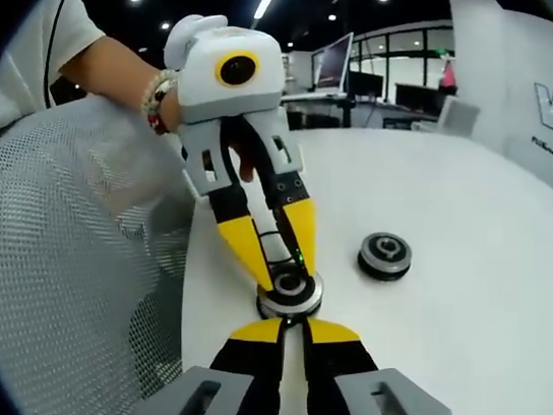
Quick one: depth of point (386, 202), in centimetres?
approximately 23.9 centimetres
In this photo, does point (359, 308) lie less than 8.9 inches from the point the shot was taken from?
yes
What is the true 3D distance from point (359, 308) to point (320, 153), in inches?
approximately 13.4 inches
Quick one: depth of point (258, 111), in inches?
approximately 6.1 inches
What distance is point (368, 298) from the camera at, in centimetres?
approximately 13.1 centimetres
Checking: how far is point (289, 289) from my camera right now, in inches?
approximately 4.8 inches
